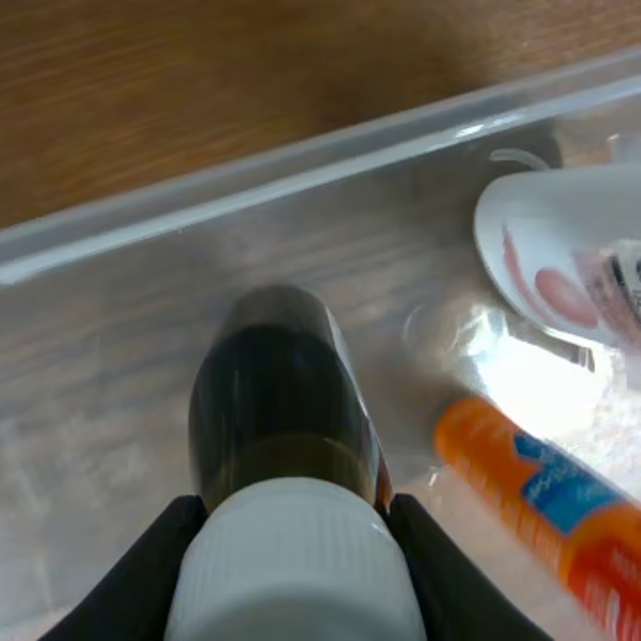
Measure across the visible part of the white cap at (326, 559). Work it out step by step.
True span ≈ 2.7 cm
Edges: (184, 559), (403, 559)
Span in pixels = 403 − 184 = 219 px
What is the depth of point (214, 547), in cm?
6.9
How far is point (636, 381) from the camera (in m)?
0.221
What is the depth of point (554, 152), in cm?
19.6
